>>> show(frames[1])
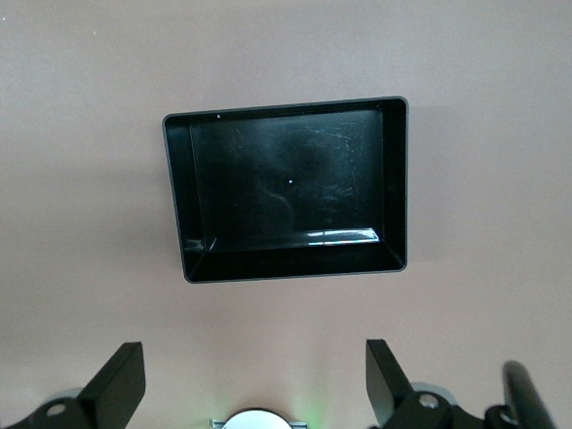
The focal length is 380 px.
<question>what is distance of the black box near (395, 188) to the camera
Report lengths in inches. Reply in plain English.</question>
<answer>The depth is 22.0 in.</answer>
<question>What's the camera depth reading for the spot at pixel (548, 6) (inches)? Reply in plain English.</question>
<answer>Depth: 21.0 in.</answer>
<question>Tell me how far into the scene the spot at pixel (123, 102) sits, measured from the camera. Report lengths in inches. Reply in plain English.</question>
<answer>It's about 22.9 in away.</answer>
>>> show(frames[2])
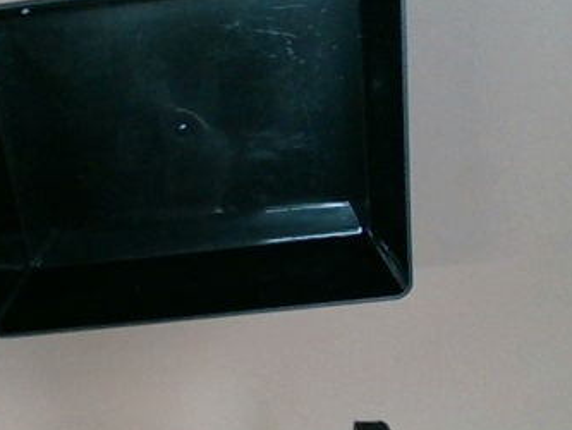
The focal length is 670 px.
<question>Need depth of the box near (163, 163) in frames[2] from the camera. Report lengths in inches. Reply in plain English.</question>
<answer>That's 21.7 in.</answer>
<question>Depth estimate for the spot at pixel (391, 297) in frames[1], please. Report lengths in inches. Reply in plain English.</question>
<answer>Approximately 25.8 in.</answer>
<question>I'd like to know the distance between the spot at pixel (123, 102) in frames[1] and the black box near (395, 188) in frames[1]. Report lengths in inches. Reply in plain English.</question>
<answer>Somewhere around 17.2 in.</answer>
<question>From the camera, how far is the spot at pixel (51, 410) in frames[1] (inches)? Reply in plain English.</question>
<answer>The spot at pixel (51, 410) in frames[1] sits about 4.0 in away.</answer>
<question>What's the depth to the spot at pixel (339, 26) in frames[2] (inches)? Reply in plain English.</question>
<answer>Depth: 20.6 in.</answer>
